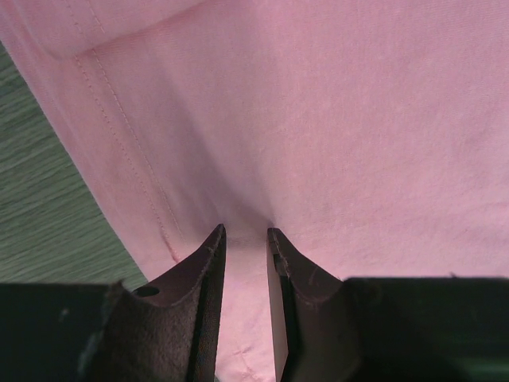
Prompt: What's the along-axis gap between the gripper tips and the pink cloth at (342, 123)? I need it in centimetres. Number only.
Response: 2.4

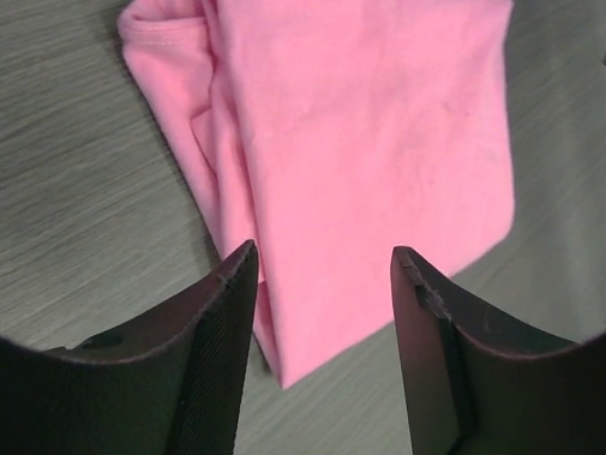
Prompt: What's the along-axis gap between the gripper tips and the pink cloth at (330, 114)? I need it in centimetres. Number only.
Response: 12.4

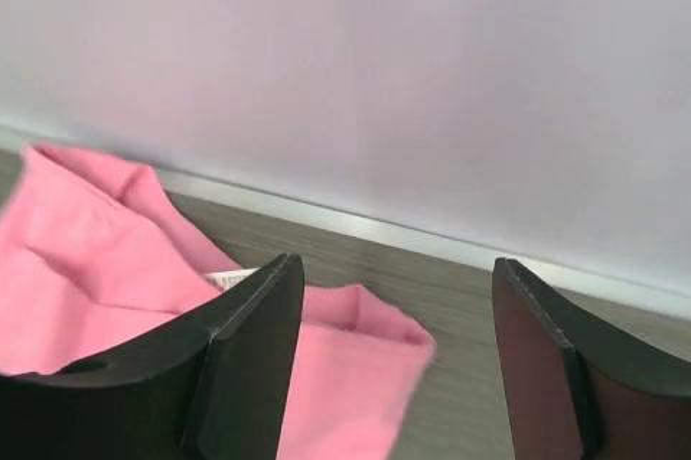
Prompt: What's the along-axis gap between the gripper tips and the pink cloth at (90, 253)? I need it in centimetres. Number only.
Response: 10.1

